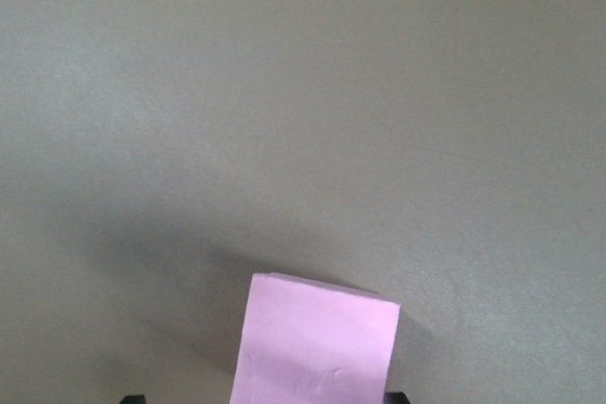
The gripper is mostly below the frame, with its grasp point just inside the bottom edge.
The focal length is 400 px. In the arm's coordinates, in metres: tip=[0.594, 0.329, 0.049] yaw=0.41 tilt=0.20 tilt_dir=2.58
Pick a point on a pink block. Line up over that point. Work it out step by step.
Pink block: at (317, 338)
Going straight down, the gripper lands at: (266, 398)
Gap right in the picture ≈ 0.021 m
Gap up in the picture ≈ 0.026 m
Picture right, in the arm's axes = (cos(yaw), sin(yaw)) = (cos(0.41), sin(0.41)) = (0.917, 0.399)
Picture up, in the arm's axes = (-sin(yaw), cos(yaw)) = (-0.399, 0.917)
Move = gap right × picture right + gap up × picture up = 0.021 × (0.917, 0.399) + 0.026 × (-0.399, 0.917) = (0.009, 0.032) m
New position = tip + move = (0.594, 0.329) + (0.009, 0.032) = (0.603, 0.361) m
Distance to move = √(0.009² + 0.032²) = 0.033 m
Lined up to begin with (within 0.02 m)? 0.033 ≥ 0.02, so no
